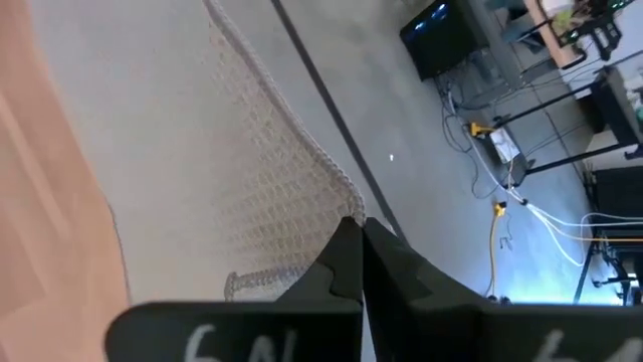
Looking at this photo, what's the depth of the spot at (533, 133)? 312 centimetres.
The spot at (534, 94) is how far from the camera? 269 centimetres.
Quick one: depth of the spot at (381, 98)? 218 centimetres.
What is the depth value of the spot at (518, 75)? 239 centimetres.
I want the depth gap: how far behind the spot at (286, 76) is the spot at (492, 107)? 105 centimetres.
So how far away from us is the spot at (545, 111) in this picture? 333 centimetres.
